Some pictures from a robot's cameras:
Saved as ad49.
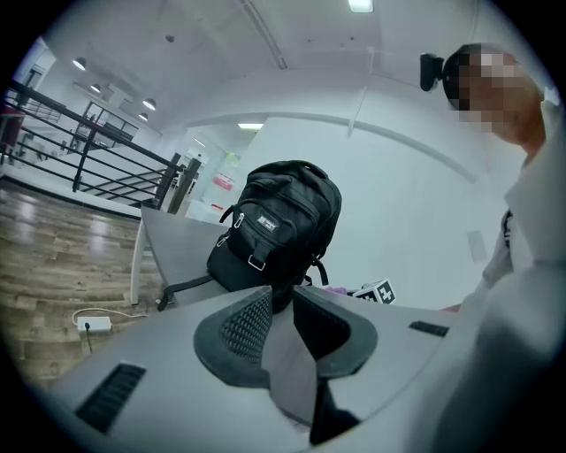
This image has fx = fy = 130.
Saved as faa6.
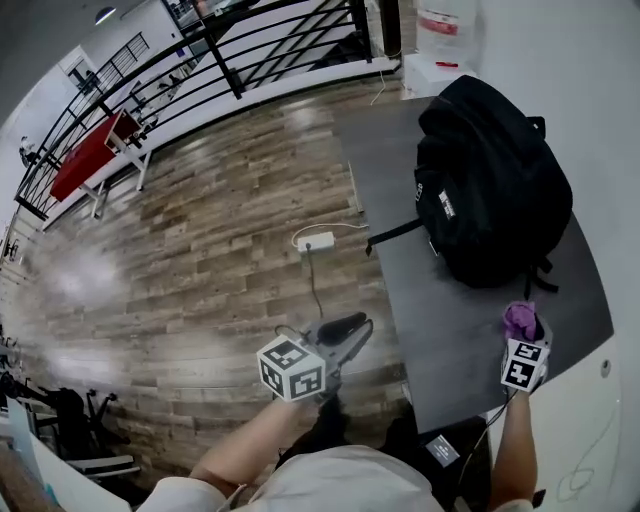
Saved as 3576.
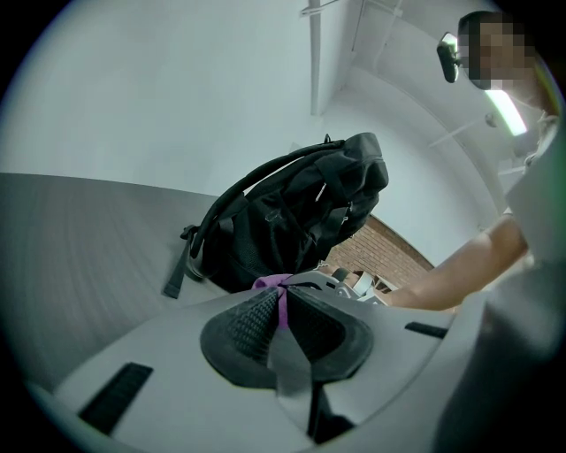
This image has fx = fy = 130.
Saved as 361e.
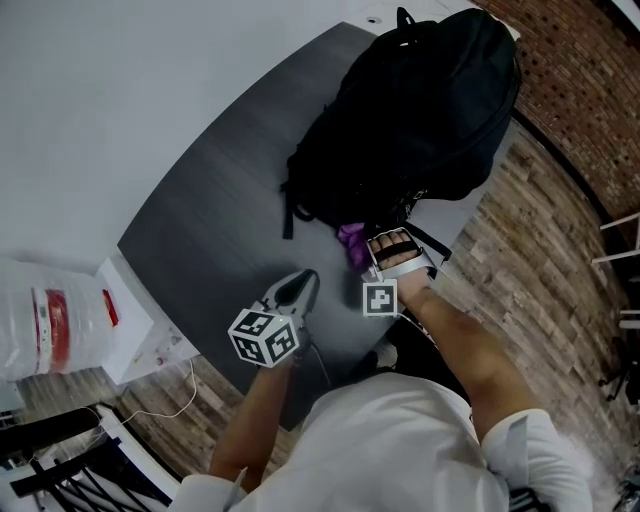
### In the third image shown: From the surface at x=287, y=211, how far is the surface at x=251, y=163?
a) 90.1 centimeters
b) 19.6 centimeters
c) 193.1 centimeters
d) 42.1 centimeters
a

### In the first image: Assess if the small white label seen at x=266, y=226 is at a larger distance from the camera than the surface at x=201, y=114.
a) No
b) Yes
a

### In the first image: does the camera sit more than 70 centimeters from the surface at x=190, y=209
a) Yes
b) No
a

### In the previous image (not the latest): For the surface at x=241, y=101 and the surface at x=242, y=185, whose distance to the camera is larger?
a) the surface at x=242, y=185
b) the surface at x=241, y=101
b

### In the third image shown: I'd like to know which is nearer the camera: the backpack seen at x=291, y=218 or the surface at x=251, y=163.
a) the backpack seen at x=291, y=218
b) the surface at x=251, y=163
a

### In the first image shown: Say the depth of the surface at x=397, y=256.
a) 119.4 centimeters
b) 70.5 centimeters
b

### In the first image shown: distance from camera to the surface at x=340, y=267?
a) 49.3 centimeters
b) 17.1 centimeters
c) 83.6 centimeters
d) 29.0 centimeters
c

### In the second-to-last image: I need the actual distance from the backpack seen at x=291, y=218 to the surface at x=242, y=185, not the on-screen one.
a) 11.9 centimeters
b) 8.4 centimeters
a

